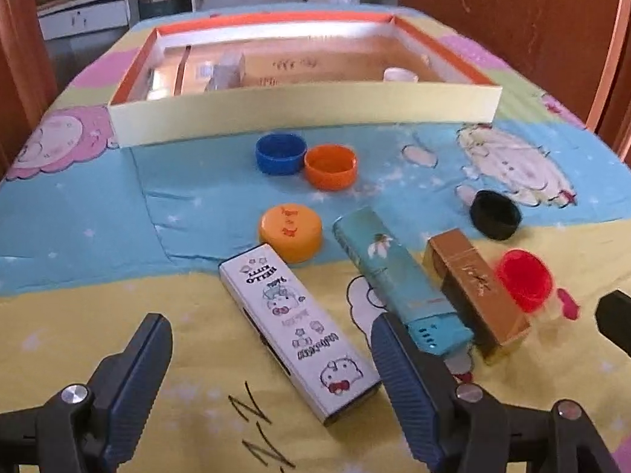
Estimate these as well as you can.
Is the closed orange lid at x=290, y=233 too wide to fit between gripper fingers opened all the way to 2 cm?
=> yes
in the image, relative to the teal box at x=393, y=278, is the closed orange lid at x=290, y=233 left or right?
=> left
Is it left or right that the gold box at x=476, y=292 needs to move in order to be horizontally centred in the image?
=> left
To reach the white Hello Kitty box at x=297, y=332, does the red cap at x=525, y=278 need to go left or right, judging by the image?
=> left
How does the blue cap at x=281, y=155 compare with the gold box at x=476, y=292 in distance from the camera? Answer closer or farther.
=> farther
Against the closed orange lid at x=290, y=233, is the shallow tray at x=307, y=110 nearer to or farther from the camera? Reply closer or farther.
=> farther
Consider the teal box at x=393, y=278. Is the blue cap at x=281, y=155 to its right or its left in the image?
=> left
